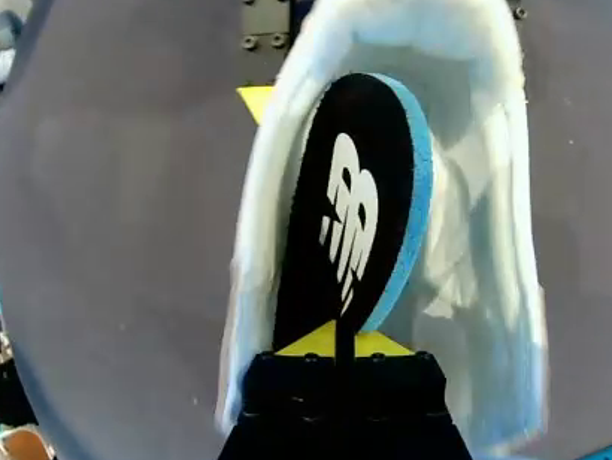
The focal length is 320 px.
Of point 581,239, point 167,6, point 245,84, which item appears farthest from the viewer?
point 167,6

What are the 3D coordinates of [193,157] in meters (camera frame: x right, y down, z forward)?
(-0.068, -0.042, 0.176)

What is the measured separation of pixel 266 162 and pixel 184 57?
13.9 centimetres

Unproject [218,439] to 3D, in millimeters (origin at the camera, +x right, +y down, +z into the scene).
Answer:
(-74, 166, 203)

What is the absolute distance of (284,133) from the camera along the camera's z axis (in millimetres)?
87

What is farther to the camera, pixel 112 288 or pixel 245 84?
pixel 112 288

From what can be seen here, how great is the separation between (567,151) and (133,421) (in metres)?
0.401

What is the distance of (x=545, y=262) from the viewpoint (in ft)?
0.496

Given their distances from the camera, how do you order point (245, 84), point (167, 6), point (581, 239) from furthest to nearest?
1. point (167, 6)
2. point (581, 239)
3. point (245, 84)

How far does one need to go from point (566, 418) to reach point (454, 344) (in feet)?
0.514

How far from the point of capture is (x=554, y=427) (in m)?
0.161

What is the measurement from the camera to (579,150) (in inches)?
5.43

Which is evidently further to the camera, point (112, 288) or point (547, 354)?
point (112, 288)

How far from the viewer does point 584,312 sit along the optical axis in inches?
5.88

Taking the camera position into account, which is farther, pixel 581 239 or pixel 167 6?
pixel 167 6

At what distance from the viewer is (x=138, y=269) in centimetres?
19.2

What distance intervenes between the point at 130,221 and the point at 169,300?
0.058 metres

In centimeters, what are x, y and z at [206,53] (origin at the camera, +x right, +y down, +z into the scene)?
(-6.6, -10.8, 16.8)

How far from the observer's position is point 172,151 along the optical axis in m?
0.178

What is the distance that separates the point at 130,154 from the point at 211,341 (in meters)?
0.132

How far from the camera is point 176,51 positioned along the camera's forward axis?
6.72 inches

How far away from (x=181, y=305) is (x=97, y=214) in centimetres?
9.2

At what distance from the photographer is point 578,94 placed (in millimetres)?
133
